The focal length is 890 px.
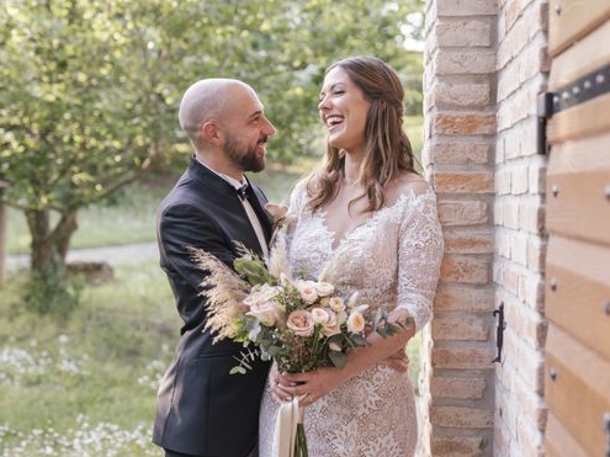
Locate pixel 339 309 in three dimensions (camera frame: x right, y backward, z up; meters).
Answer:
(0.10, -2.66, -0.24)

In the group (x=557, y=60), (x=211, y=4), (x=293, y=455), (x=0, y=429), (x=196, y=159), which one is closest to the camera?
(x=557, y=60)

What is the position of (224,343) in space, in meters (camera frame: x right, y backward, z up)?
(-0.30, -3.28, -0.42)

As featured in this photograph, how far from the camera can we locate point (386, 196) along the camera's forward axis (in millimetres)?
3139

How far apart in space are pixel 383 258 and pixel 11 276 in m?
10.9

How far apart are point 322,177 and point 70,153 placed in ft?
22.4

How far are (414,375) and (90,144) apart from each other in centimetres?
421

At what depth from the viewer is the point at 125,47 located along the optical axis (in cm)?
920

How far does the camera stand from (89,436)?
6791mm

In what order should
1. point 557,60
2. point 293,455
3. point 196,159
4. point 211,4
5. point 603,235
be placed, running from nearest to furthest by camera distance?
point 603,235
point 557,60
point 293,455
point 196,159
point 211,4

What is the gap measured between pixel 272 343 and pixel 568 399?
103 centimetres

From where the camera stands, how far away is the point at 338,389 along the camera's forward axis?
3.05 metres

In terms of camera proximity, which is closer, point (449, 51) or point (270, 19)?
point (449, 51)

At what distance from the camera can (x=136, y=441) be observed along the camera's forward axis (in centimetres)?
667

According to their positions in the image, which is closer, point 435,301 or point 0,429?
point 435,301

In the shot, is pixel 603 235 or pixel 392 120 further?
pixel 392 120

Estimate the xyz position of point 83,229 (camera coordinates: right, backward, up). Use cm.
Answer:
(-537, -2155, -3)

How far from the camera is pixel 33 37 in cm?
907

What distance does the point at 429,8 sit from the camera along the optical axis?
139 inches

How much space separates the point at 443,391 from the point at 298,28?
7019 millimetres

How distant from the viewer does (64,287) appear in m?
10.5

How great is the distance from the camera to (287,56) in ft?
31.2

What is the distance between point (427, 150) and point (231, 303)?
3.78 feet
